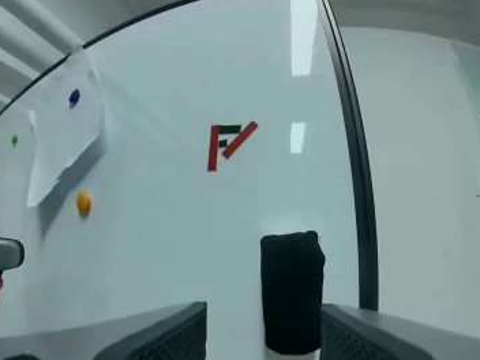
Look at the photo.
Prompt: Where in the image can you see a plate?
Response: not in view

